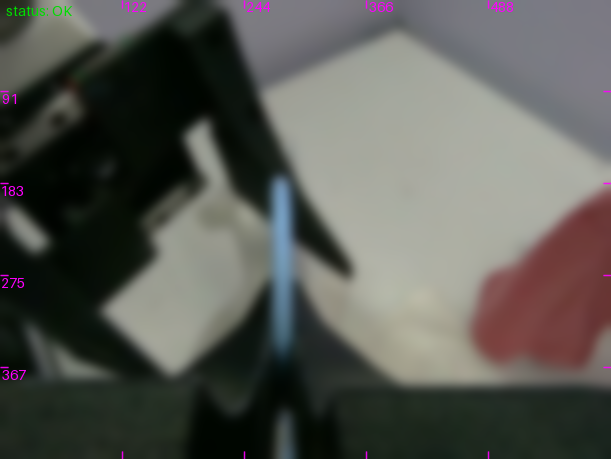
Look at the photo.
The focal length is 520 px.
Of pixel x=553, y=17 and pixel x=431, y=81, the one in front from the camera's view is pixel x=553, y=17.
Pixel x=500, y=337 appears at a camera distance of 18 in.
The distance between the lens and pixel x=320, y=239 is 9 in.
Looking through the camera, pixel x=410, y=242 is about 25 in away.
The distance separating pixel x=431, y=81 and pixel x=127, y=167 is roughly 28 in.
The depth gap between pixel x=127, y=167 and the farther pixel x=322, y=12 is 26 in.
